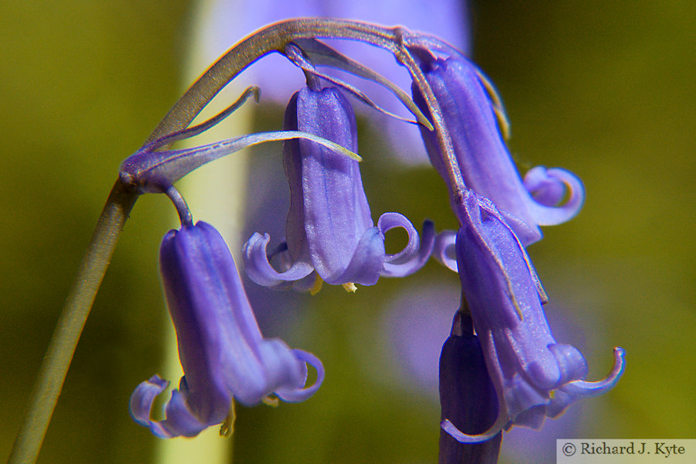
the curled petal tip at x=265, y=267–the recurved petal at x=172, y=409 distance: 1.4 centimetres
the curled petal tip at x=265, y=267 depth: 5.8 centimetres
